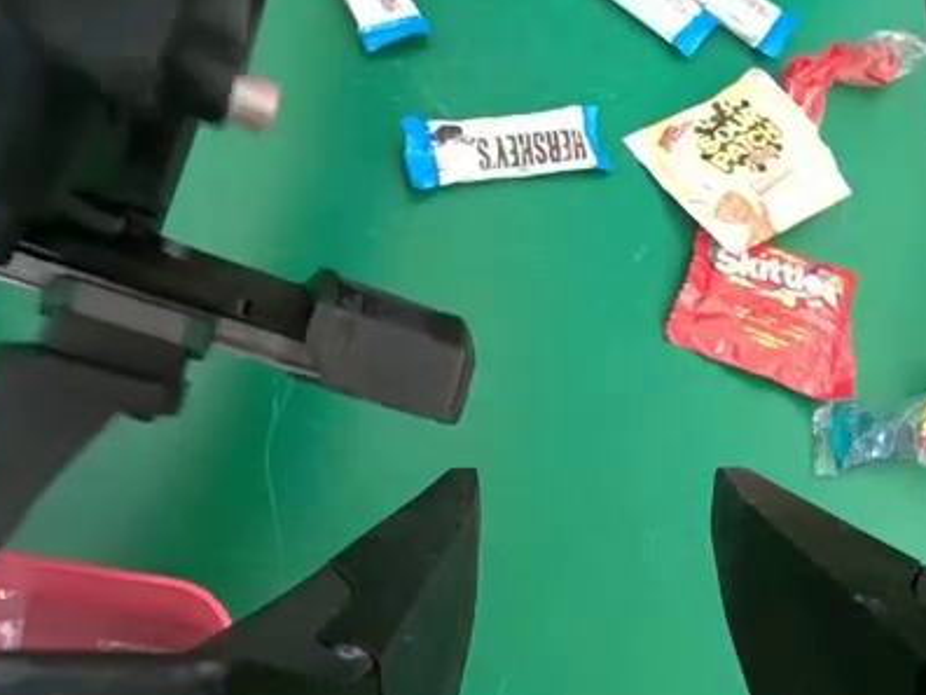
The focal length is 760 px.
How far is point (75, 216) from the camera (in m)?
0.129
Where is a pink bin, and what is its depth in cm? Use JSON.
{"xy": [43, 602], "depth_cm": 21.0}
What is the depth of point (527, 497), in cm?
28.5
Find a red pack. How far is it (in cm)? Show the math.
Location: (761, 314)
Edge pixels: (683, 283), (849, 340)
Apparent size = sqrt((849 - 683)^2 + (340 - 283)^2) = 176 px
True size: about 7.8 cm
Depth = focal length * true size / apparent size = 760 * 7.8 / 176 = 33.7 cm
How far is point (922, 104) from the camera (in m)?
0.411
